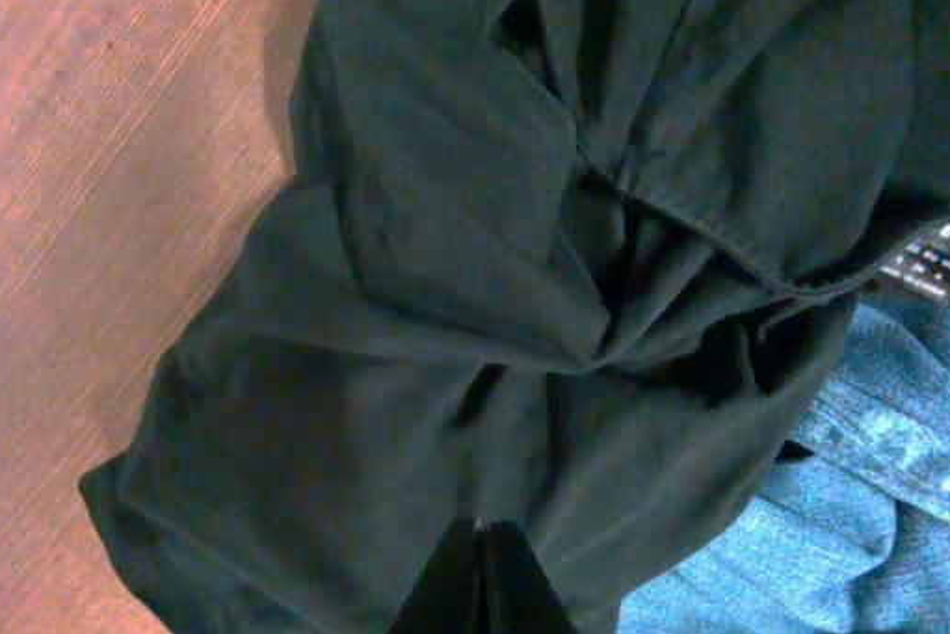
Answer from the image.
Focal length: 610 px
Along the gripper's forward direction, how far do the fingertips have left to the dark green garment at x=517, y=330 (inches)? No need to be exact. ~3 inches
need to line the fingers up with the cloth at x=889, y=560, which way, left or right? right
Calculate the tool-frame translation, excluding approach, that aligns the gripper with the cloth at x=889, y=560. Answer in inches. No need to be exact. right by 5 inches, then down by 3 inches
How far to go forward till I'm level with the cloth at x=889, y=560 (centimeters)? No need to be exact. ~8 centimeters
